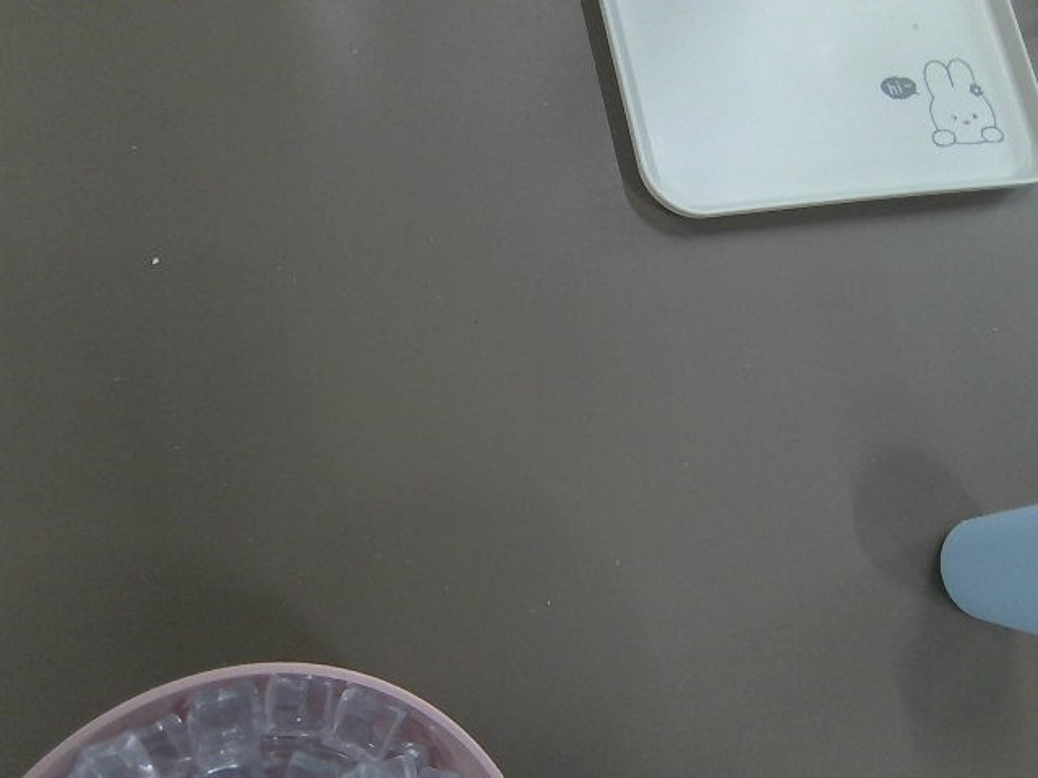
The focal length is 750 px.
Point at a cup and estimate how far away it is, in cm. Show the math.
Pixel: (998, 566)
Edge pixels: (987, 514), (987, 621)
Size in pixels = 621 − 514 = 107 px
Real size ≈ 5.8 cm
Distance from the camera = focal length × real size ÷ size in pixels = 750 × 5.8 ÷ 107 = 40.7 cm
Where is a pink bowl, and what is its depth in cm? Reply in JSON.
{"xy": [258, 670], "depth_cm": 28.0}
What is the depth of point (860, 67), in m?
0.491
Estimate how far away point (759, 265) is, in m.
0.447
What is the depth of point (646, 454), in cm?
40.8
